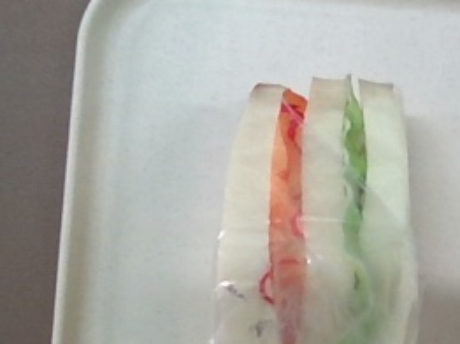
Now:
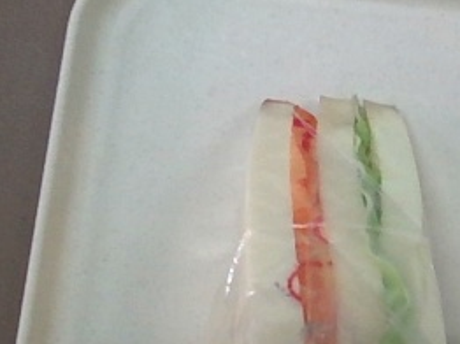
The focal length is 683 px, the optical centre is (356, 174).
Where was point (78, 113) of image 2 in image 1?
[92, 121]
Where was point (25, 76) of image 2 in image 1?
[38, 87]
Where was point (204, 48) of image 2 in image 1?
[206, 55]
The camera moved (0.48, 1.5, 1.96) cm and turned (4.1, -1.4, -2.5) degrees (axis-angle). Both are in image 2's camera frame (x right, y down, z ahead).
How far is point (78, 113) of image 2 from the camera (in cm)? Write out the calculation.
In image 1: (92, 121)
Lens distortion: small
With the camera's turn undone = (92, 121) rotated by (-4.1, 1.4, 2.5) degrees = (113, 159)
Shift in y = 159 − 113 = 46 px
Pixels from centre = 159 − 174 = -15 px
Depth = (focal length × move down − pixels from centre × move ahead) / shift = (683 × 1.5 − (-15) × 1.96) / 46 = (1024.5 − (-29.4)) / 46 = 1053.9 / 46 = 22.9 cm
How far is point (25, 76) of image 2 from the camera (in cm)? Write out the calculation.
In image 1: (38, 87)
Lens distortion: small
With the camera's turn undone = (38, 87) rotated by (-4.1, 1.4, 2.5) degrees = (63, 124)
Shift in y = 124 − 76 = 48 px
Pixels from centre = 124 − 174 = -50 px
Depth = (focal length × move down − pixels from centre × move ahead) / shift = (683 × 1.5 − (-50) × 1.96) / 48 = (1024.5 − (-98)) / 48 = 1122.5 / 48 = 23.4 cm
